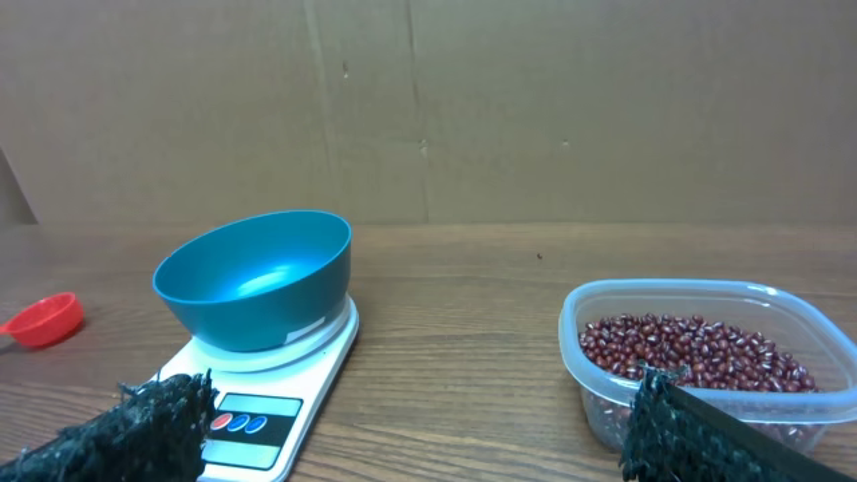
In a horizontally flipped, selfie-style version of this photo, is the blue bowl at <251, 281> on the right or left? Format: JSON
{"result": "right"}
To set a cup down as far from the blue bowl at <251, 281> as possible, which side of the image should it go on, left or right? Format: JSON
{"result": "right"}
